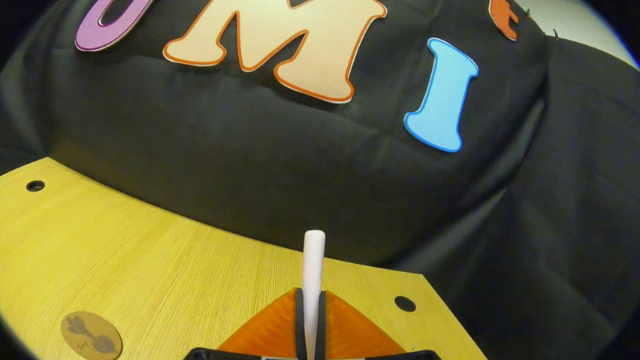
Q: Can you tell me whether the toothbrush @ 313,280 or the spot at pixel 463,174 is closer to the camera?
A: toothbrush @ 313,280
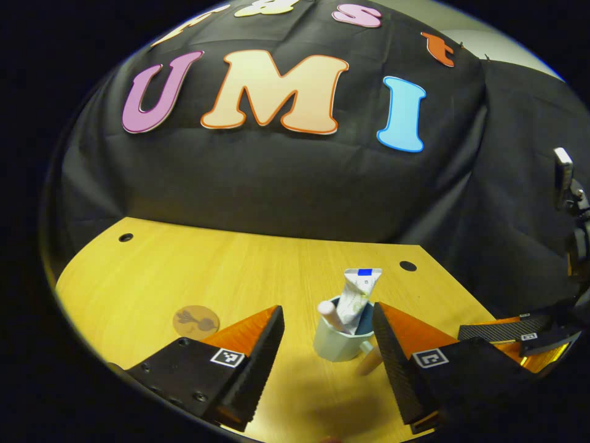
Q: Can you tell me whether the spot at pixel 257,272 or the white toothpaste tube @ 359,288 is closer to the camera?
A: white toothpaste tube @ 359,288
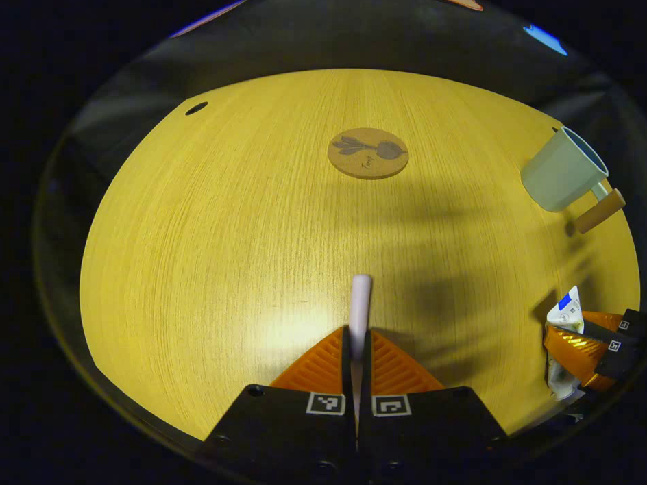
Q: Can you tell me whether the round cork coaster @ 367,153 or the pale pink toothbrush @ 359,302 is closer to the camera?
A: pale pink toothbrush
